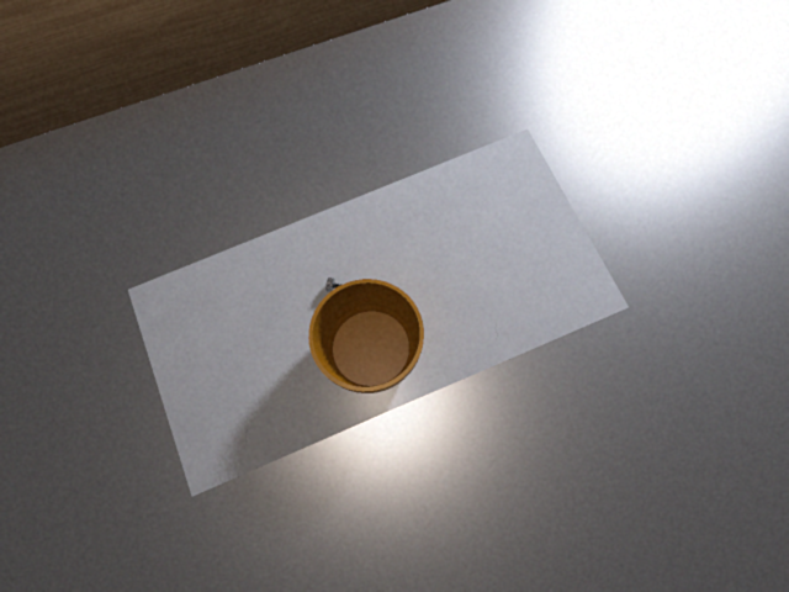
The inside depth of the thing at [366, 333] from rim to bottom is 7.5 cm.
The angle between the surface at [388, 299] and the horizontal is 79 deg.
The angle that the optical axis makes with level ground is 72 deg.
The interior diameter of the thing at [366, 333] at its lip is 13.0 cm.
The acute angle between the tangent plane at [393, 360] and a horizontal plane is 0 deg.
